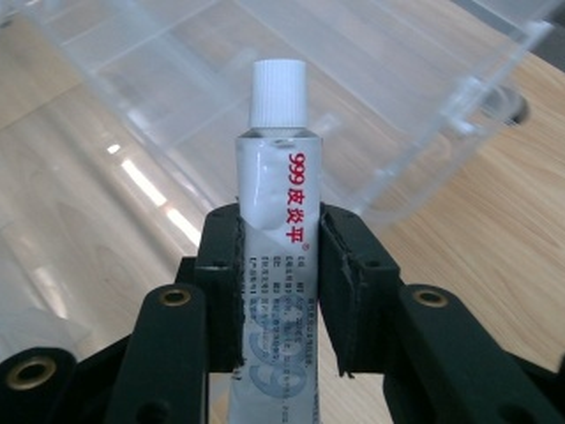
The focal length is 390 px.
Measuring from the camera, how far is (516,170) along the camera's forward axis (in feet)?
1.226

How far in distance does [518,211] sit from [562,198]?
0.045 m

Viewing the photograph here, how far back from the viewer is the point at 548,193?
0.367 meters

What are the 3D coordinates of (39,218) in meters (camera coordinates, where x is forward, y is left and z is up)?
(0.303, 0.204, -0.005)

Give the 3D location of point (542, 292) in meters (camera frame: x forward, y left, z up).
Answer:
(0.326, -0.207, -0.064)

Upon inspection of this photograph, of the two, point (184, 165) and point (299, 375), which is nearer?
point (299, 375)

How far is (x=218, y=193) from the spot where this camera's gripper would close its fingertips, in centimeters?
22.5

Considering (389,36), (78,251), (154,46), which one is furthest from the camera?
(389,36)

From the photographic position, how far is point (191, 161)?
0.341m

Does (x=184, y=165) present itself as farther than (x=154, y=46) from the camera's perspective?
No

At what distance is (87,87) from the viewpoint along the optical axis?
1.195 feet

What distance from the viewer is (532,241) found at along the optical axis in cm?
34.5

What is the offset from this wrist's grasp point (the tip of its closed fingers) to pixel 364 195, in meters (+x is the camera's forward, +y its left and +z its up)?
(0.232, -0.073, 0.021)

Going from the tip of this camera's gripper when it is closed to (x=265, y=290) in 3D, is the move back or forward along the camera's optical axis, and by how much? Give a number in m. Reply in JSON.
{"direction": "back", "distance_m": 0.017}

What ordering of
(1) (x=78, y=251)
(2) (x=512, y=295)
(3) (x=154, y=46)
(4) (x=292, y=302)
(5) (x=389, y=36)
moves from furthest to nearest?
(5) (x=389, y=36)
(3) (x=154, y=46)
(2) (x=512, y=295)
(1) (x=78, y=251)
(4) (x=292, y=302)

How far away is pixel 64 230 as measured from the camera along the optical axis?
0.301m

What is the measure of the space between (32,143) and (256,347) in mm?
338

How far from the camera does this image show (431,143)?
37.6cm

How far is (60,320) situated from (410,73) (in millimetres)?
398

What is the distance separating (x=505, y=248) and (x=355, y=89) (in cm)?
19.9

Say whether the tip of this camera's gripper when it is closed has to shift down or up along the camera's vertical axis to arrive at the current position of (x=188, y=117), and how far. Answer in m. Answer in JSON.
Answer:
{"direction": "up", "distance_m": 0.097}

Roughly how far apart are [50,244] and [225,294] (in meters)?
0.283

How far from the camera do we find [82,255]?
29.4 centimetres

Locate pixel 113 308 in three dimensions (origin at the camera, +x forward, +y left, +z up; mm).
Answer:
(280, 128, -73)

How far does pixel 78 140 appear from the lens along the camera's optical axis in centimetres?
33.8

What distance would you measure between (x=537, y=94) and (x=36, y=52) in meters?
0.521

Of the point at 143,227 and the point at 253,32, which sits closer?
the point at 143,227
